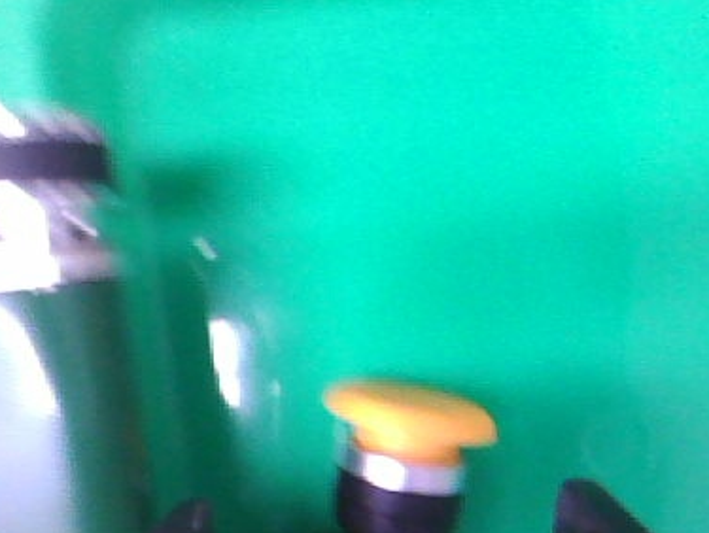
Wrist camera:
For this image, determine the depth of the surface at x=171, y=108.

0.226 meters

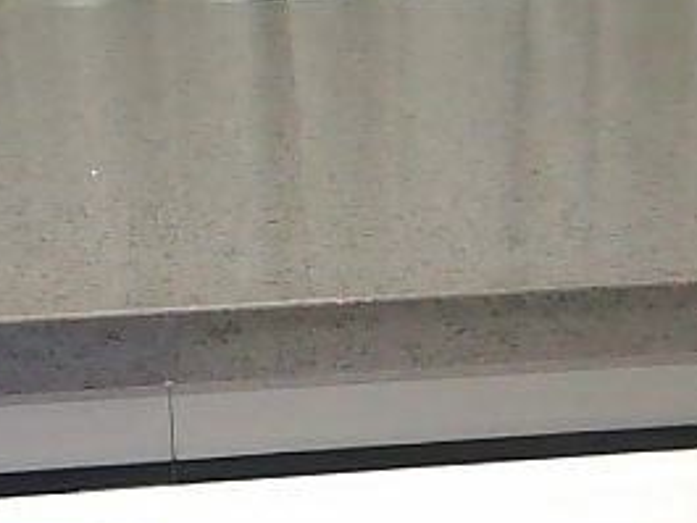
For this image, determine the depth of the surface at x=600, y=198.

0.698 meters

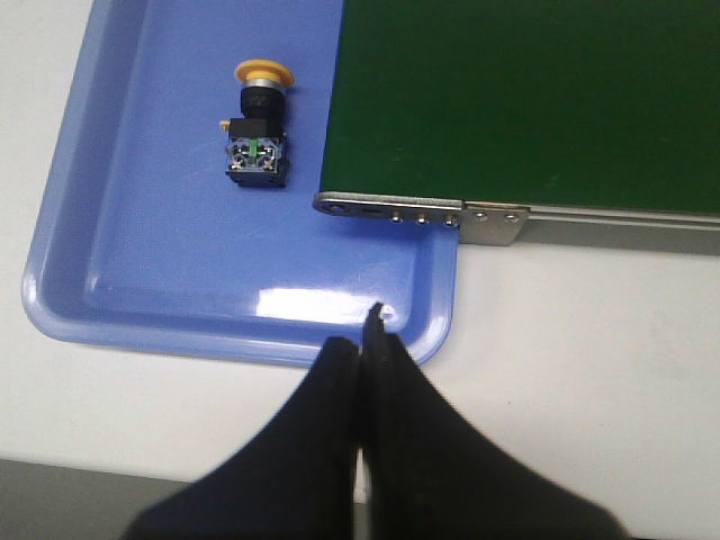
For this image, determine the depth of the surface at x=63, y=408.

0.340 meters

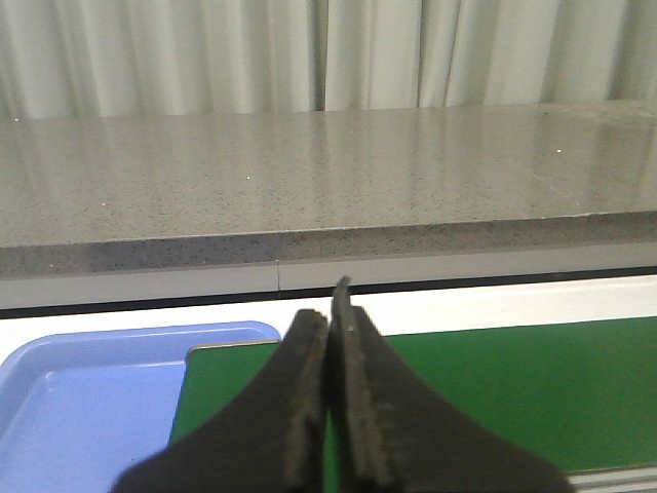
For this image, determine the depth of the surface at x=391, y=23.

1.064 meters

